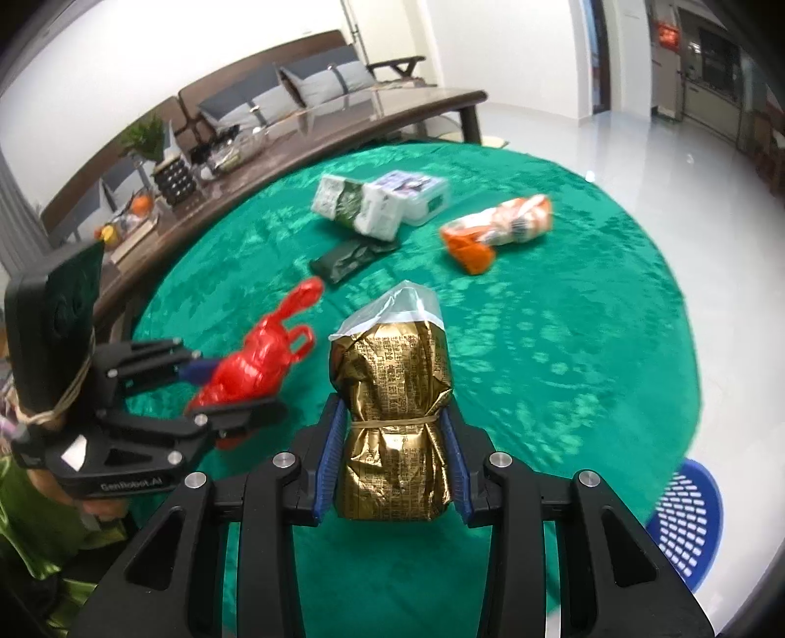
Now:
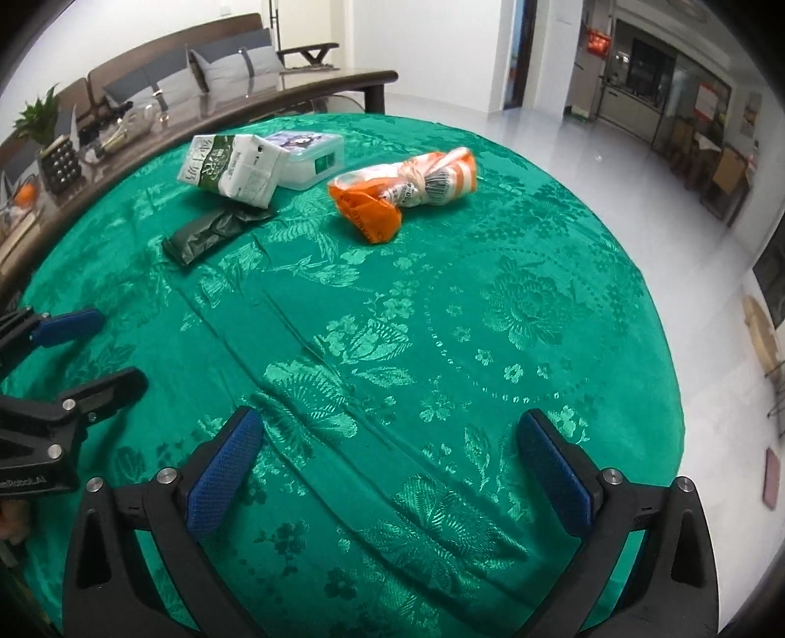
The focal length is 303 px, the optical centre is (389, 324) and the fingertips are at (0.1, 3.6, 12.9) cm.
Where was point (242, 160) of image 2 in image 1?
[373, 207]
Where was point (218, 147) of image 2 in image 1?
[348, 191]
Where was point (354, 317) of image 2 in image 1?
[457, 328]
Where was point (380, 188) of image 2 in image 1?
[477, 235]
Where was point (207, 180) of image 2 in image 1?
[343, 218]
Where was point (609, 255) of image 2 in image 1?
[655, 283]
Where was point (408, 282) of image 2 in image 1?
[496, 304]
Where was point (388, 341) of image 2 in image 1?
[479, 344]
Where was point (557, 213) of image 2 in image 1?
[617, 245]
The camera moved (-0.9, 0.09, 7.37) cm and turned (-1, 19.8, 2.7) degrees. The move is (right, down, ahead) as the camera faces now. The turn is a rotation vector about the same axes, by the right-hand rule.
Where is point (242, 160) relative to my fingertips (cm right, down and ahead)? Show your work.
Match in image 1: (373, 207)
Lens distortion: too large to triangulate
Depth ≈ 16.1 cm
Right of the camera ≈ -9.7 cm
Down from the camera ≈ -10.8 cm
From the fingertips = (right, down, depth) − fingertips = (-9.7, -10.8, 16.1) − (0.1, 3.6, 12.9) = (-9.8, -14.4, 3.2) cm
Between the fingers? no
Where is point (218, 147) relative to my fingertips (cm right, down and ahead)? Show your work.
Match in image 1: (348, 191)
Lens distortion: too large to triangulate
Depth ≈ 17.7 cm
Right of the camera ≈ -13.2 cm
Down from the camera ≈ -13.7 cm
From the fingertips = (right, down, depth) − fingertips = (-13.2, -13.7, 17.7) − (0.1, 3.6, 12.9) = (-13.3, -17.3, 4.8) cm
Between the fingers? no
